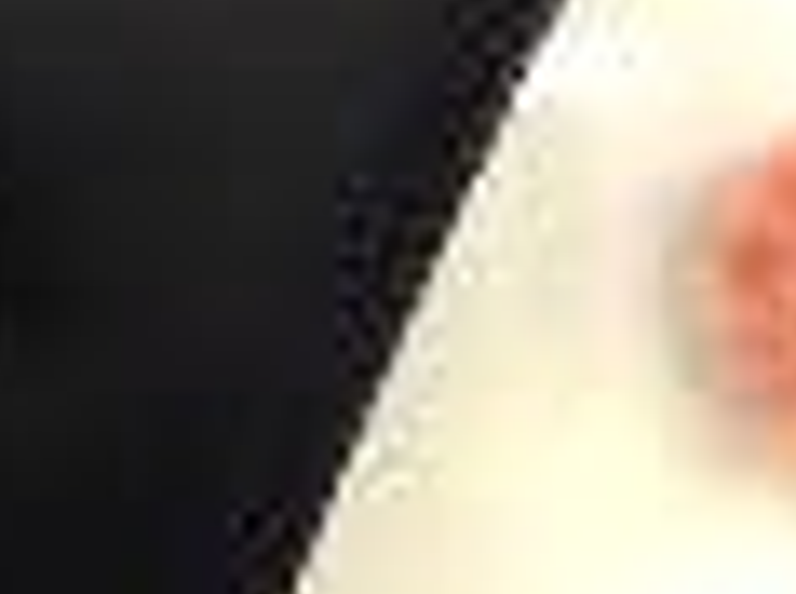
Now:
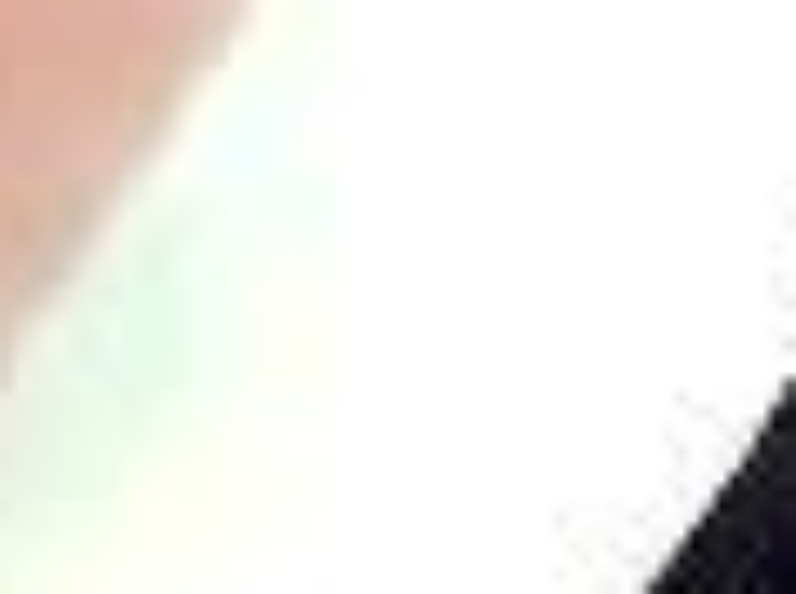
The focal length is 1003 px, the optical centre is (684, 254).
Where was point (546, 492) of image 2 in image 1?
out of view
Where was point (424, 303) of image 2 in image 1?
out of view
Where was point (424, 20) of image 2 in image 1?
out of view
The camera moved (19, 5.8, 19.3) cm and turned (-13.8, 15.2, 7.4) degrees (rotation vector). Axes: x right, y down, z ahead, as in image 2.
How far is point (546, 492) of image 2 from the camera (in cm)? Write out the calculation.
In image 1: out of view, so can't triangulate
Depth: about 33.1 cm
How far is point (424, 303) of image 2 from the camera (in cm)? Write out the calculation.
In image 1: out of view, so can't triangulate
Depth: about 29.3 cm
